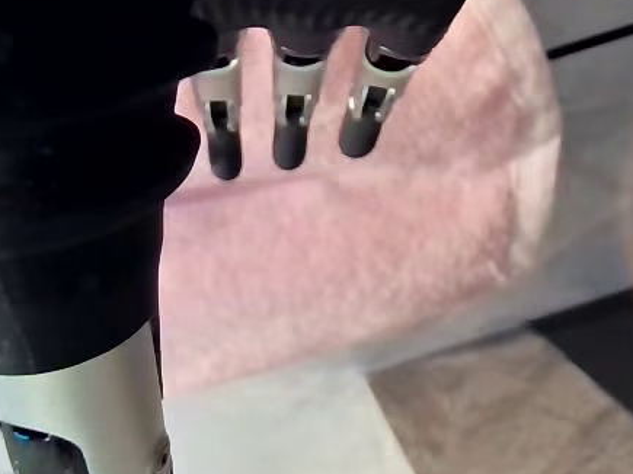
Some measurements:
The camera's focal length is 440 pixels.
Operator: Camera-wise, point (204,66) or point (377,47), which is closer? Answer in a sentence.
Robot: Measured from the camera, the closer of point (204,66) and point (377,47) is point (204,66).
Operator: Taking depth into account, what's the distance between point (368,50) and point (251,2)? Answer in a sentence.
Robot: The real-world distance between point (368,50) and point (251,2) is approximately 56 mm.
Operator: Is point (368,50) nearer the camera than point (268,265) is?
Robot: Yes.
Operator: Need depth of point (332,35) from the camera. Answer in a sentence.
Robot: The distance from the camera to point (332,35) is 96 mm.
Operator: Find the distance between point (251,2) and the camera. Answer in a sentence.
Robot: The image puts point (251,2) at a depth of 73 mm.
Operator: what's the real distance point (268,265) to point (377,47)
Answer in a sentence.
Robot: Taking depth into account, point (268,265) and point (377,47) are 202 mm apart.
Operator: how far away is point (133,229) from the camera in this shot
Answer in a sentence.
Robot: The camera is separated from point (133,229) by 60 mm.
